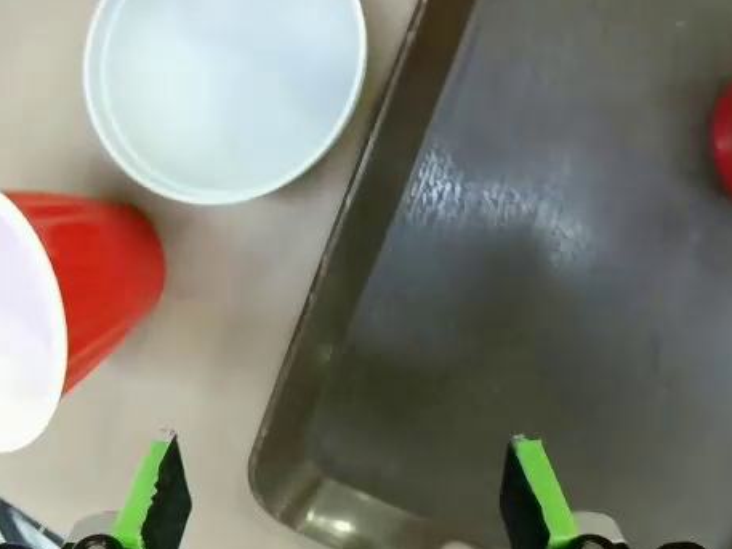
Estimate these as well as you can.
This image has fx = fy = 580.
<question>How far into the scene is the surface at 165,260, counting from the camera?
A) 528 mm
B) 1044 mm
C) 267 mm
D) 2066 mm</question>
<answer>C)</answer>
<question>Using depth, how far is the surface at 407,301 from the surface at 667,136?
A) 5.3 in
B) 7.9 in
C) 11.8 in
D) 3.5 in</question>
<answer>A)</answer>
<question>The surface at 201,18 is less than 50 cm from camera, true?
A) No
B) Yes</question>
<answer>B)</answer>
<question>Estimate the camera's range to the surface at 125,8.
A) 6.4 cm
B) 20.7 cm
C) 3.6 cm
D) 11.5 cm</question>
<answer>B)</answer>
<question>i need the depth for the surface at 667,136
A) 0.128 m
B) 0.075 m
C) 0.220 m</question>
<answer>C)</answer>
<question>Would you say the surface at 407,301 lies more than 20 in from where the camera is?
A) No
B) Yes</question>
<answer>A)</answer>
